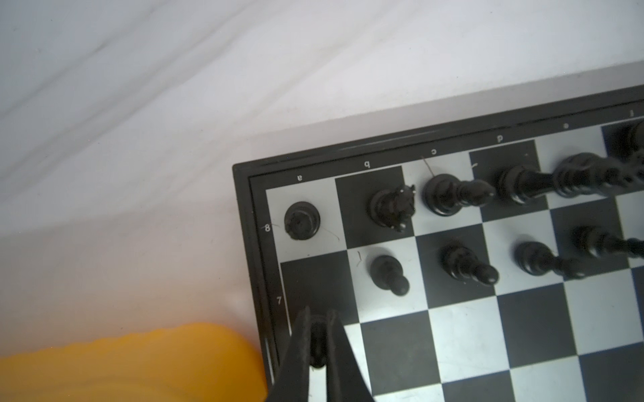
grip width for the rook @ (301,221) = 1.8 cm
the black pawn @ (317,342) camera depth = 8.4 cm
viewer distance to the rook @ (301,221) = 10.9 cm
